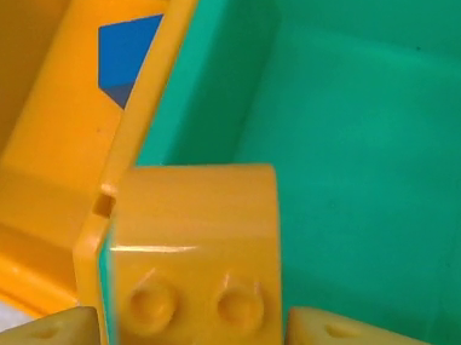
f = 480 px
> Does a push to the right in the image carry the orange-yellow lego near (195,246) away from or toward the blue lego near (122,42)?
Away from.
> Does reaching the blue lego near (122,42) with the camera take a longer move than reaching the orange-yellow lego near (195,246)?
Yes.
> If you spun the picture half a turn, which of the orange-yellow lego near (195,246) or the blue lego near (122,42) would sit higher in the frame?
The orange-yellow lego.
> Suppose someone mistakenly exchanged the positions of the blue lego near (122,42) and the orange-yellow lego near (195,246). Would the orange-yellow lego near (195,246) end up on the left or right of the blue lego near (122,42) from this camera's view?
Left.
